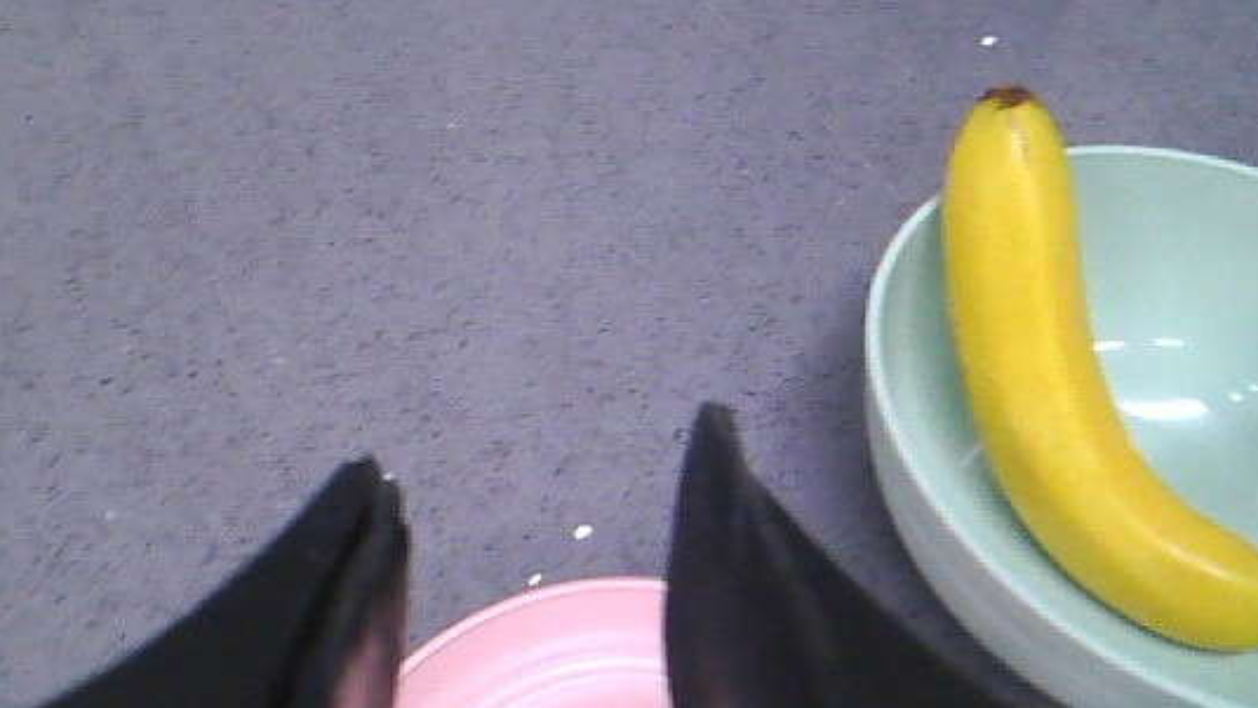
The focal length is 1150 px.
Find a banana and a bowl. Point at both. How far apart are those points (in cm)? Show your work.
Banana: at (1085, 490), depth ≈ 35.1 cm
Bowl: at (1195, 241), depth ≈ 39.8 cm
Difference in the image plane ≈ 9.7 cm
Depth difference = 39.8 - 35.1 = 4.7 cm
Distance = √(difference in the image plane² + depth difference²) = √(9.7² + 4.7²) = 10.8 cm
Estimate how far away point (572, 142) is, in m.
0.526
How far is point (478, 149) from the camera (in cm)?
52.1
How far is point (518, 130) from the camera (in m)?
0.530
